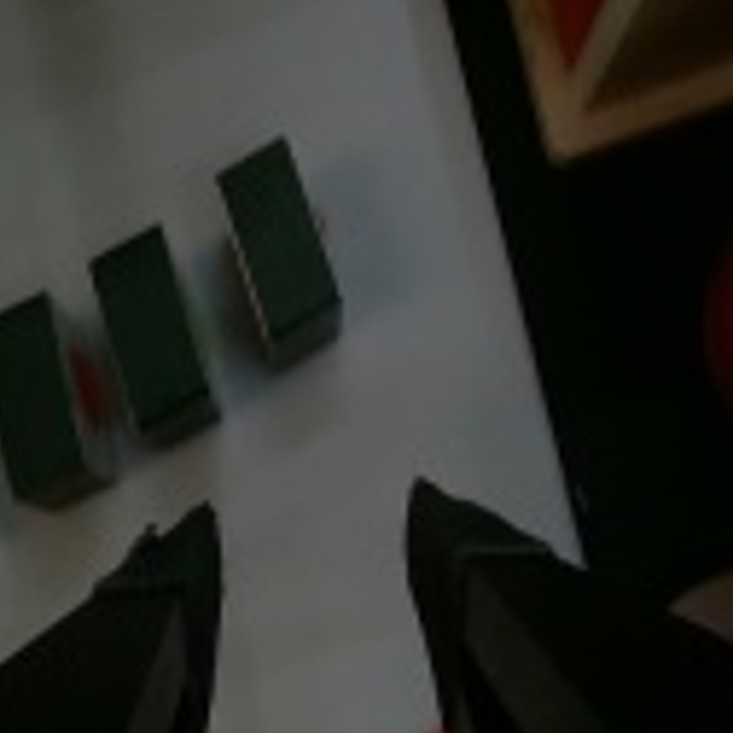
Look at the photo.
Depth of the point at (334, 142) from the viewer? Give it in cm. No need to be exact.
27cm.

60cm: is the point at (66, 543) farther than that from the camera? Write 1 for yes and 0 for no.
0

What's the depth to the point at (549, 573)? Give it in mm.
110mm.

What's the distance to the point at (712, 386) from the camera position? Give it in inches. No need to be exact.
11in.

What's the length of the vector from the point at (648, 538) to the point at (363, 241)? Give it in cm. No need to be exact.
10cm.

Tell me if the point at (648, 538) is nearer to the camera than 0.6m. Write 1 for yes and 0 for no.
1

